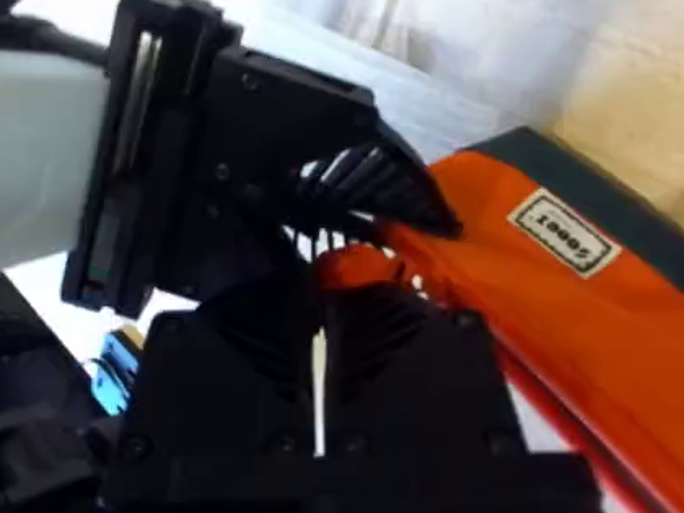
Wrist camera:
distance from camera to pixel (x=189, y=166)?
Depth: 17.7 cm.
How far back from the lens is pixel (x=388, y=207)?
About 21.2 cm from the camera.
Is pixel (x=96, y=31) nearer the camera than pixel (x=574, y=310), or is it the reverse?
The nearer one is pixel (x=574, y=310).
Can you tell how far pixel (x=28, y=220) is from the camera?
Around 15.4 cm.
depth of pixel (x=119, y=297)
The depth is 18.4 cm.
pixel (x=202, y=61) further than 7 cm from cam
yep
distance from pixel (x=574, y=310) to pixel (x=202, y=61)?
About 14.5 cm, straight-line.
